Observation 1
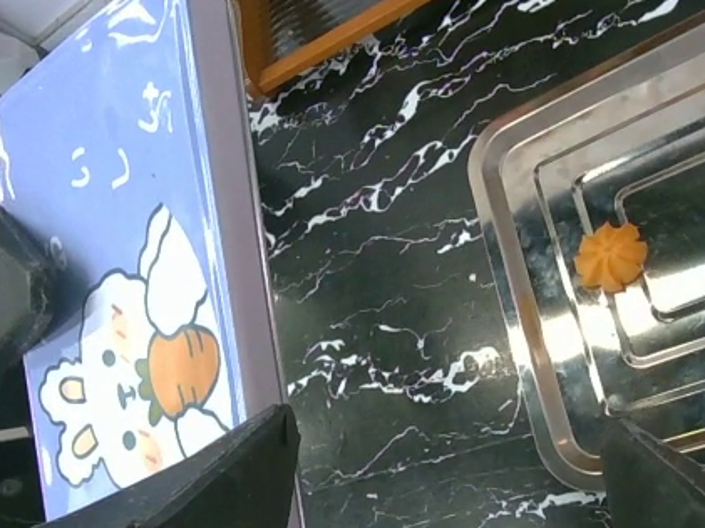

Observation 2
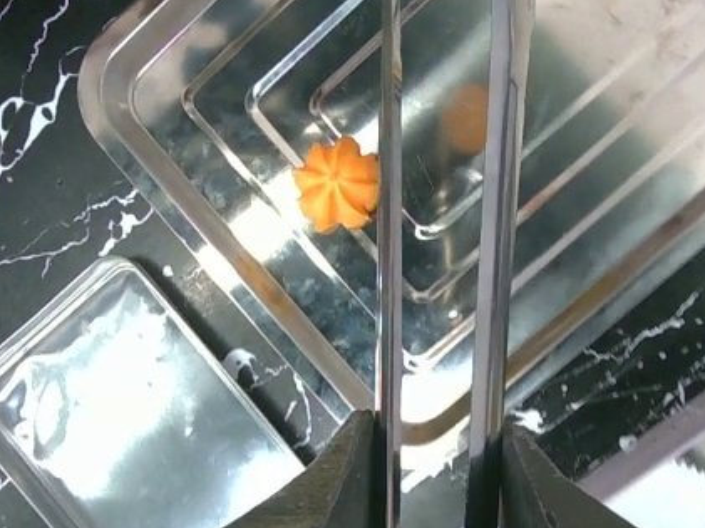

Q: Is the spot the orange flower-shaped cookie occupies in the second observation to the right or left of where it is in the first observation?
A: Left
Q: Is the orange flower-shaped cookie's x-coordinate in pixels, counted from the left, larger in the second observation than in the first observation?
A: No
